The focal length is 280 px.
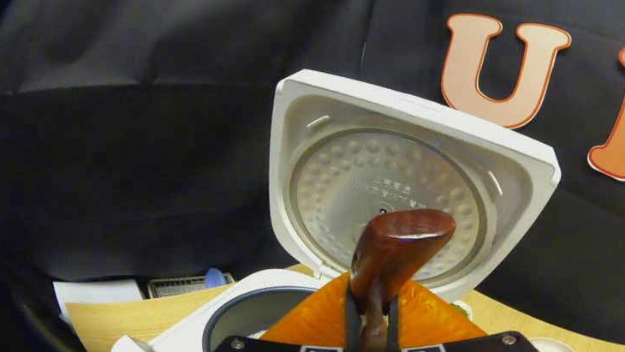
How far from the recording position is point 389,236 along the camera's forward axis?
8.1cm

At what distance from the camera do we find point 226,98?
807 millimetres

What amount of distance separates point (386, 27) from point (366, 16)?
116 millimetres

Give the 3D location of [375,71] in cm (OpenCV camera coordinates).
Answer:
(16.4, -32.2, 68.2)

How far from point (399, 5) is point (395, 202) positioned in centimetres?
67.2

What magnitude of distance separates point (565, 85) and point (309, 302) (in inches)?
23.12

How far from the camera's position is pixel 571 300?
346mm

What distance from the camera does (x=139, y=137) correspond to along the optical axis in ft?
2.268

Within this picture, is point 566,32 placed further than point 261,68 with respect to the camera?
No

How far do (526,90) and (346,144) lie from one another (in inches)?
18.44

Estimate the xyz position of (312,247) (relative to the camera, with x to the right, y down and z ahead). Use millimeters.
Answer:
(-3, 86, 284)

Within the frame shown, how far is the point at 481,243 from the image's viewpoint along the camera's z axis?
0.182 metres

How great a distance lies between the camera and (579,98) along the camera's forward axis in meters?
0.312

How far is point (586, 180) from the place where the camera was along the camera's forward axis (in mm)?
325

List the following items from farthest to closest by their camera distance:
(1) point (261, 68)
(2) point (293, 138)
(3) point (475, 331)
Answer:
1. (1) point (261, 68)
2. (2) point (293, 138)
3. (3) point (475, 331)

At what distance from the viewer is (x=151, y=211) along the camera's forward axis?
2.626 feet

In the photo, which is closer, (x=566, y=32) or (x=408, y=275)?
(x=408, y=275)

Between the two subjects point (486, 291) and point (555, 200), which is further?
point (486, 291)

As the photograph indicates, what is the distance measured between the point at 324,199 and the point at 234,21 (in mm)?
691

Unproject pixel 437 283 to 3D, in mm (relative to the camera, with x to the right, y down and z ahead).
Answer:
(111, 119, 222)

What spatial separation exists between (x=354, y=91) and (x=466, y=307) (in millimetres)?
520

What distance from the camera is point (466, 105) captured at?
51.0 cm

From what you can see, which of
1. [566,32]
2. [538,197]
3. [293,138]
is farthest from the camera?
[566,32]
